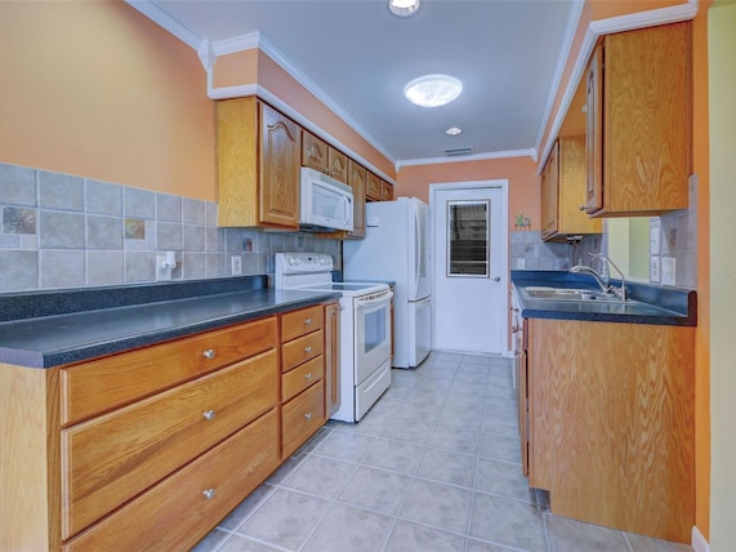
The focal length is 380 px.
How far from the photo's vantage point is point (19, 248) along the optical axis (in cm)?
127

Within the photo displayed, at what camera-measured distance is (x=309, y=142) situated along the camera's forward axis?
8.45 feet

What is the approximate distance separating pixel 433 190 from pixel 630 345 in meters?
3.16

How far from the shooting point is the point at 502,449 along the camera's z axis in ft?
6.97

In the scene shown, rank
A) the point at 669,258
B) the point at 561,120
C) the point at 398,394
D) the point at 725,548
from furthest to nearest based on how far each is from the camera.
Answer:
the point at 398,394 > the point at 561,120 > the point at 669,258 > the point at 725,548

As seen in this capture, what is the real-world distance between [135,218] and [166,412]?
3.16 ft

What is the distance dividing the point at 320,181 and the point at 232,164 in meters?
0.66

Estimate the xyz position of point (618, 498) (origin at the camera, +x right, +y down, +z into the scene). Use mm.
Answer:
(980, 873, 1498)

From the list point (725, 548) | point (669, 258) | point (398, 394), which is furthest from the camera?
point (398, 394)

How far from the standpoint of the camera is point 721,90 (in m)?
1.30

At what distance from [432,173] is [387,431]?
3.03 meters

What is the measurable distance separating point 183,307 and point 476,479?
1.59 m

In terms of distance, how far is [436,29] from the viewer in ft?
6.42

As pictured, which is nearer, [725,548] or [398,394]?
[725,548]

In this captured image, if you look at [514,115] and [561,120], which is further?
[514,115]

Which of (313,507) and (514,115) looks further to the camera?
(514,115)

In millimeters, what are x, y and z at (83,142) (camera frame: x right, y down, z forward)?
(-1144, -535, 1479)

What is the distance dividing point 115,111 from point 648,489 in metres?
2.66

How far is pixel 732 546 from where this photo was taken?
4.24ft

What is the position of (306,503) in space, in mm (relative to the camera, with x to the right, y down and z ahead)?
(-271, 991, 1630)

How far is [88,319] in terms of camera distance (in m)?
1.31

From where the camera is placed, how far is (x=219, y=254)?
217cm

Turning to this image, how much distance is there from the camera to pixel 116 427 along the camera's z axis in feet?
3.26
